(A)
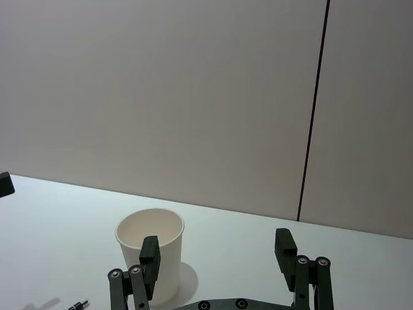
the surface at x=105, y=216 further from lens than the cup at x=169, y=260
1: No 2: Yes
2
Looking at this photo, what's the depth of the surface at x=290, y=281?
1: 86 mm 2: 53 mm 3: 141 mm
3
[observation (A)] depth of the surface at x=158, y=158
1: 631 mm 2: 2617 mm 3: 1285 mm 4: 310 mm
1
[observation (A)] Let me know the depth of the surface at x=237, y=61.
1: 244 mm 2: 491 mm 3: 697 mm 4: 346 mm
2
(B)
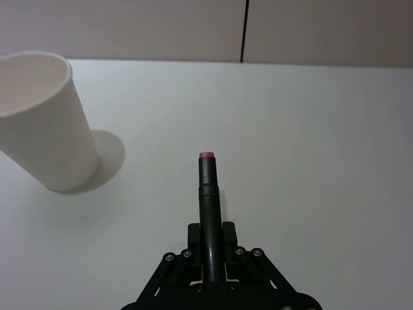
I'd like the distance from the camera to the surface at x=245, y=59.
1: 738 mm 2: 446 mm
2
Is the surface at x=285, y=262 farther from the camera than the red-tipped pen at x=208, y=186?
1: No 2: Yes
2
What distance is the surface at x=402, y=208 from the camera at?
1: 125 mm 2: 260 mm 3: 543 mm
2
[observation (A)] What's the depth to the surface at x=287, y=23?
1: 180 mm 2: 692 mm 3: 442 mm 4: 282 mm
3
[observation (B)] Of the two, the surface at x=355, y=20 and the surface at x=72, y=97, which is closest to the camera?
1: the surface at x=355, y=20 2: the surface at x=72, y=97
2
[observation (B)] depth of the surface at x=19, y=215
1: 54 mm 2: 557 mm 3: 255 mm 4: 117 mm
3
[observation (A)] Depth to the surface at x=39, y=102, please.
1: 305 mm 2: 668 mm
2
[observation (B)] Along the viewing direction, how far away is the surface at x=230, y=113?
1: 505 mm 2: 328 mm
2
